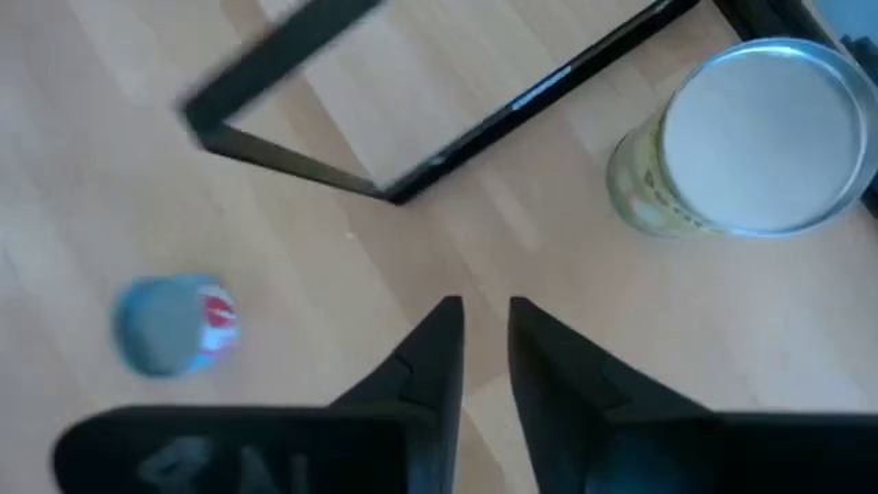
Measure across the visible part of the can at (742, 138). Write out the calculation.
Physical size ≈ 6.5 cm
Opposite edges: (742, 44), (742, 235)
Size in pixels = 235 − 44 = 191 px
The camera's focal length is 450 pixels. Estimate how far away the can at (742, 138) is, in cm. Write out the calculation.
Distance from the camera = focal length × physical size / size in pixels = 450 × 6.5 / 191 = 15.3 cm
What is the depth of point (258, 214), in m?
0.292
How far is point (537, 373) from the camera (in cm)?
8.0
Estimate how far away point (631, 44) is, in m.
0.237
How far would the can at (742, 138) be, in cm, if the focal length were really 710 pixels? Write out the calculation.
Distance from the camera = focal length × physical size / size in pixels = 710 × 6.5 / 191 = 24.2 cm
